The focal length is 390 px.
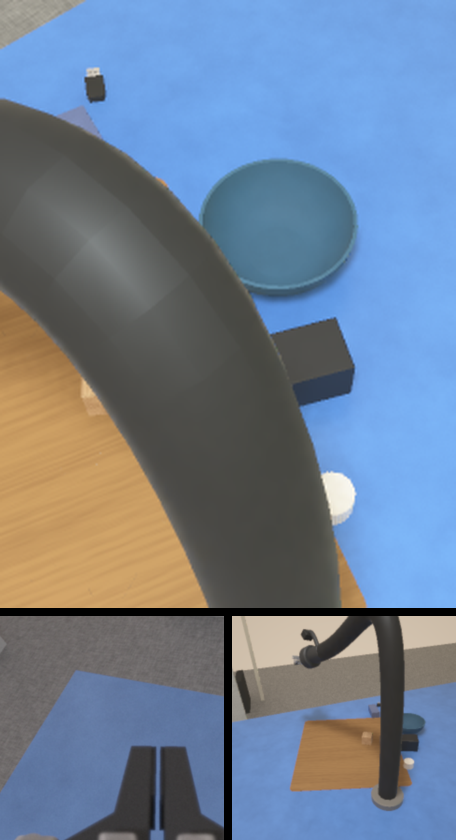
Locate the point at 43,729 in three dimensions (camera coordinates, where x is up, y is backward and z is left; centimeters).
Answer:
(-0.2, -52.7, 8.9)

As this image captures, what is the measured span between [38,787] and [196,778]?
0.624 feet

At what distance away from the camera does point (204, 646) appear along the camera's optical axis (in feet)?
5.795

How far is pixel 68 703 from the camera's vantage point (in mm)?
536

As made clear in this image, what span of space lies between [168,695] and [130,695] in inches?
2.04

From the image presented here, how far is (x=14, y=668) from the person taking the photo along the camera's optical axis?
219.1 centimetres

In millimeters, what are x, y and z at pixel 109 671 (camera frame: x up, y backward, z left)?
(273, -1909, 13)

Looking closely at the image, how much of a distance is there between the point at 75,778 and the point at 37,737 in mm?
92

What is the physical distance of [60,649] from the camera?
2.136 metres

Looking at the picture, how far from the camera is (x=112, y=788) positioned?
1.441 feet

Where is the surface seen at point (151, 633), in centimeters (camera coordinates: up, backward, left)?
(46.9, -194.0, -19.8)

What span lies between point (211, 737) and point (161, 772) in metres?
0.353

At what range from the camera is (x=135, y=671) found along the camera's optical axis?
1847 mm

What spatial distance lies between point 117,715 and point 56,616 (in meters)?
1.952

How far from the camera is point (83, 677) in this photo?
21.73 inches

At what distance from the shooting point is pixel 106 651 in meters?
1.992

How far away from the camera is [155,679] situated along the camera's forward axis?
1.771 metres
